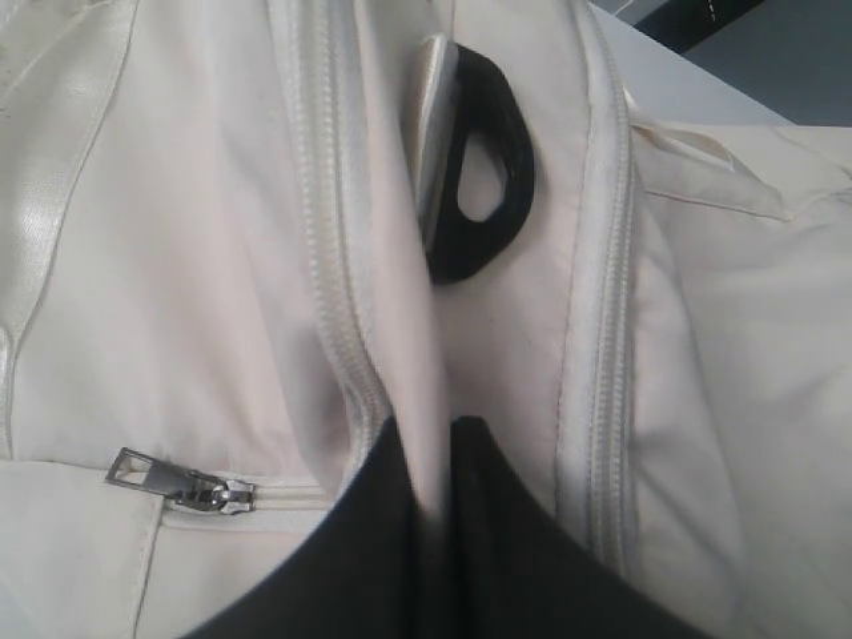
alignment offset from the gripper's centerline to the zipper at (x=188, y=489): left by 7.1 centimetres, down by 5.1 centimetres
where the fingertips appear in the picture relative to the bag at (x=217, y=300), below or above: below
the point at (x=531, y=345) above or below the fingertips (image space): above
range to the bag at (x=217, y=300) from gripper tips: 13.0 centimetres
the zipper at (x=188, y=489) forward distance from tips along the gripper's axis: 6.0 centimetres
